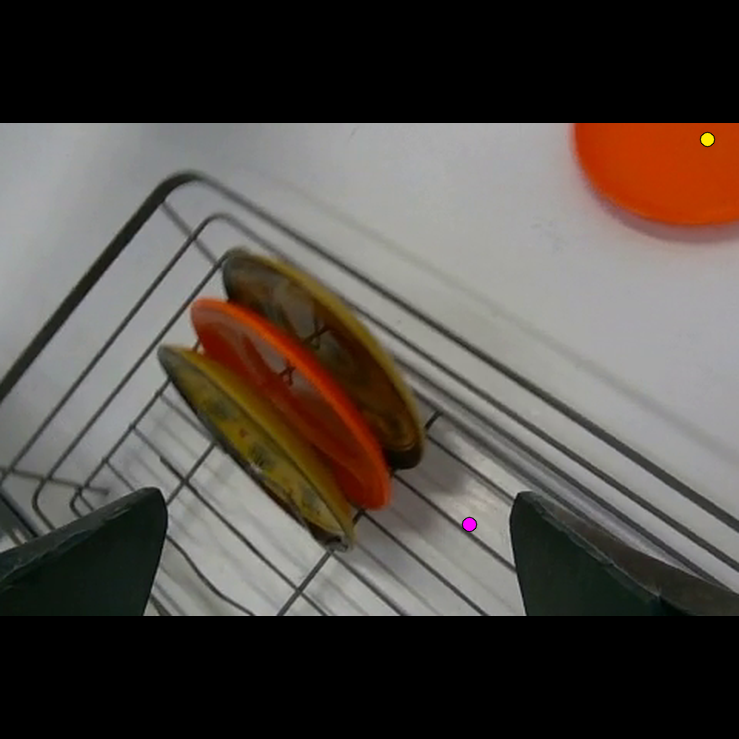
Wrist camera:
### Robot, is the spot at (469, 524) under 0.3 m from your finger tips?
yes

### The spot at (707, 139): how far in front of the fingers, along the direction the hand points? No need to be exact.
about 0.30 m

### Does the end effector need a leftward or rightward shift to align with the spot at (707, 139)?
right

